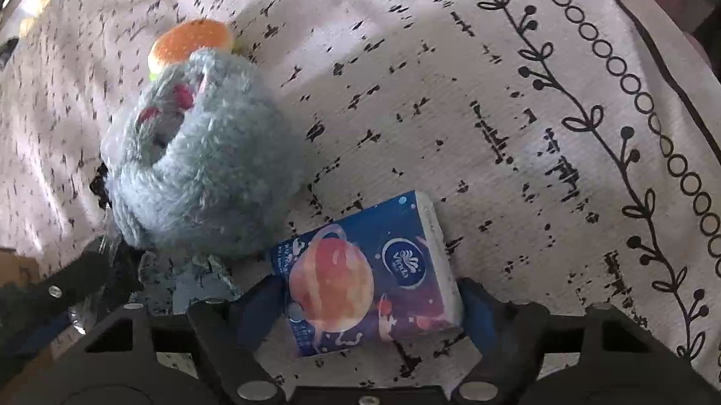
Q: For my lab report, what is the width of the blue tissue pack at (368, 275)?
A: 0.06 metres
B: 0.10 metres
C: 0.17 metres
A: A: 0.06 metres
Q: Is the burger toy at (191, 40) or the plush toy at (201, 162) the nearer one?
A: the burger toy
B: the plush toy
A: B: the plush toy
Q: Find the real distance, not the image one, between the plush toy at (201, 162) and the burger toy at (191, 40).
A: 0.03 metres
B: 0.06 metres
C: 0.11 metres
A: C: 0.11 metres
